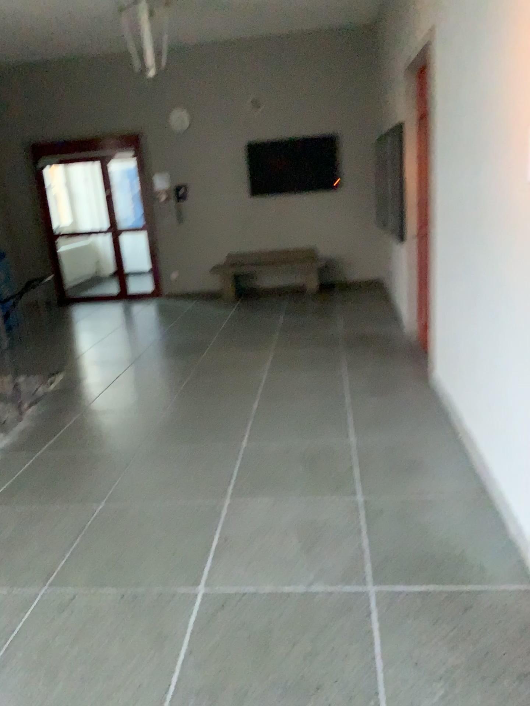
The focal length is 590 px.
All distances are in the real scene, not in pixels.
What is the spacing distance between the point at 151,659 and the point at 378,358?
133 inches

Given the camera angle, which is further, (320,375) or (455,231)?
(320,375)

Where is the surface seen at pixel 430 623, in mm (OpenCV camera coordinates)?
(590, 985, 2070)

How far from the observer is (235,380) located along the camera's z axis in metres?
4.72

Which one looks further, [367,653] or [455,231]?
[455,231]

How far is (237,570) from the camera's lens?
245 cm

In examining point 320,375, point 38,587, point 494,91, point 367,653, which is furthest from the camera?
point 320,375

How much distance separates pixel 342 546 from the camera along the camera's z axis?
100 inches

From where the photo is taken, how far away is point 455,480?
2.98m

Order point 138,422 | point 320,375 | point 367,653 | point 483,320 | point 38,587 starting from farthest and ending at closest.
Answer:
1. point 320,375
2. point 138,422
3. point 483,320
4. point 38,587
5. point 367,653

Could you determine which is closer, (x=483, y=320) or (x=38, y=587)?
(x=38, y=587)

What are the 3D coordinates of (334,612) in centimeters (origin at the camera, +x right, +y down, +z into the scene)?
(26, 99, 217)

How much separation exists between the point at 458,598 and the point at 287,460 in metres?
1.33

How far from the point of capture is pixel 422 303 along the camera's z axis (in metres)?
4.84

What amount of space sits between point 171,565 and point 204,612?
0.35 m

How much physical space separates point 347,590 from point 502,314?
4.72 feet

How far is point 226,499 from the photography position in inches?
118

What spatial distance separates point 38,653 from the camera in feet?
6.93

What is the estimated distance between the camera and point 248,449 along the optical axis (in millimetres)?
3508

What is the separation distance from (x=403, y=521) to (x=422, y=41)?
367cm

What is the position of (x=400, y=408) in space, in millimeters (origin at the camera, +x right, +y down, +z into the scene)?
(914, 422, 3918)

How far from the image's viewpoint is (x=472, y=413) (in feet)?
11.1

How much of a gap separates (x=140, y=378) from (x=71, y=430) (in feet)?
3.41
